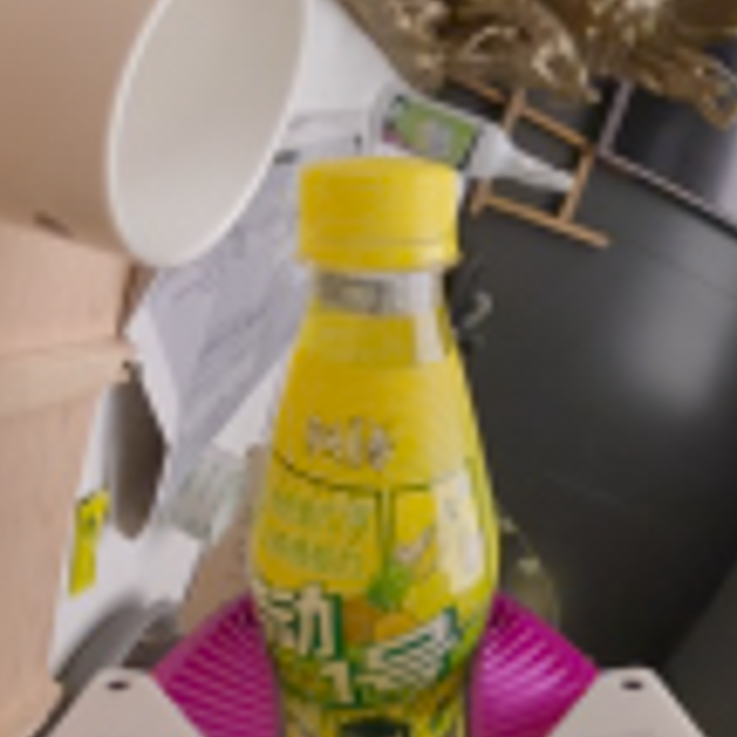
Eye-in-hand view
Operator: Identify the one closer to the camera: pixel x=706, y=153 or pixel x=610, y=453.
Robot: pixel x=706, y=153
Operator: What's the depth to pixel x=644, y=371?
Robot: 2.37 m
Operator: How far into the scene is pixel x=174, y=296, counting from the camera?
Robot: 0.33 m
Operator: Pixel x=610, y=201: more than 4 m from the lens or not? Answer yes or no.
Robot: no
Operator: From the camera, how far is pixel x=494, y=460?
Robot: 2.55 m
